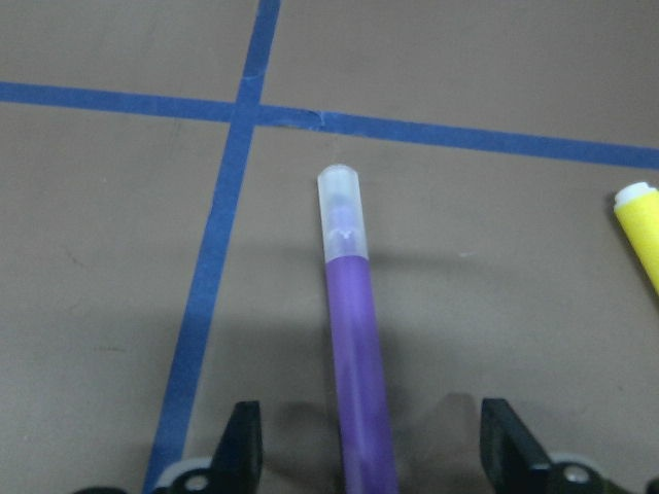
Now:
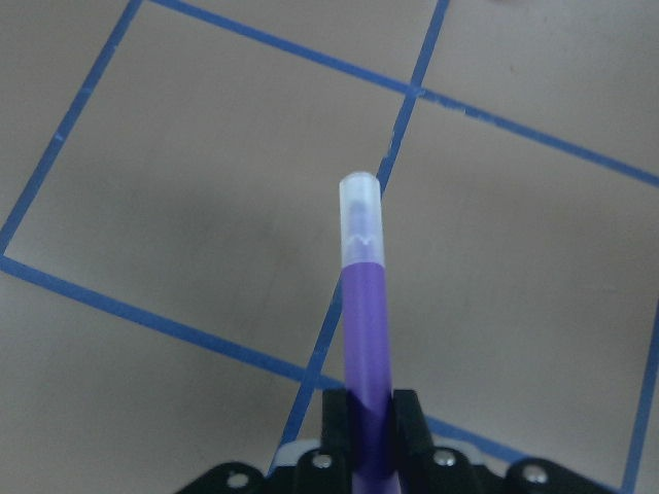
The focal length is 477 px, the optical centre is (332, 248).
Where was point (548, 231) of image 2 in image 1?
out of view
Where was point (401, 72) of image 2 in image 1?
out of view
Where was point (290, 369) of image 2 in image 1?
[211, 117]
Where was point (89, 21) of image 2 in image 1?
out of view
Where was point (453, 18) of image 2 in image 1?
out of view
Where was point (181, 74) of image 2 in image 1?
out of view
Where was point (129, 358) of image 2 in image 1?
out of view
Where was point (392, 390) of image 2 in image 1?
on the gripper
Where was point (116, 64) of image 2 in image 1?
out of view
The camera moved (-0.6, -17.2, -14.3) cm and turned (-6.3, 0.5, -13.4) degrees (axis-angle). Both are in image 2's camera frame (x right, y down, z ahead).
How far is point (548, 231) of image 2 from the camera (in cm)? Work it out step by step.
In image 1: out of view, so can't triangulate
Estimated depth ≈ 37.5 cm
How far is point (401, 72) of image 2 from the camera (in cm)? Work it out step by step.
In image 1: out of view, so can't triangulate
Estimated depth ≈ 39.7 cm
